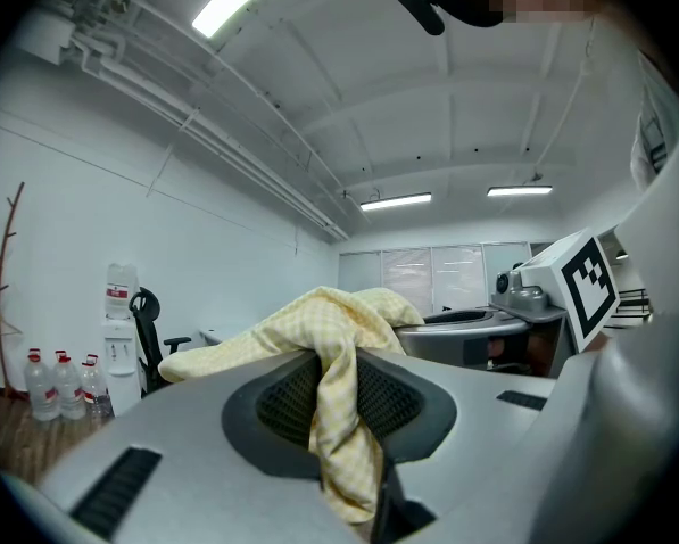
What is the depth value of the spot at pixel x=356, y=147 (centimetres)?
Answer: 249.8 cm.
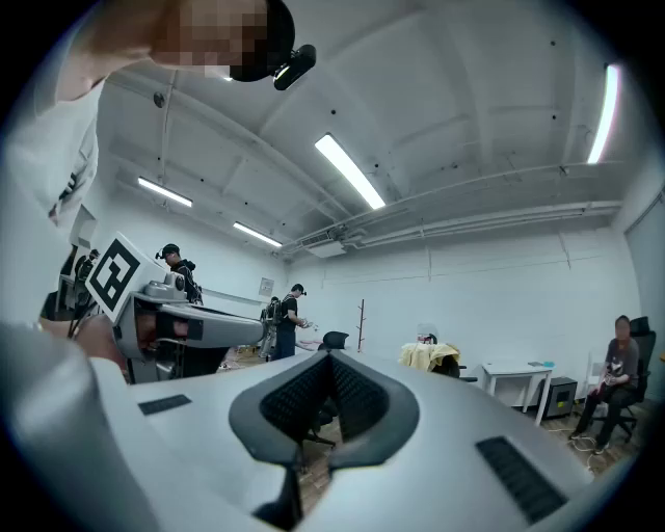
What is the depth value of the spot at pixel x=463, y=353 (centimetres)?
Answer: 169.3 cm.
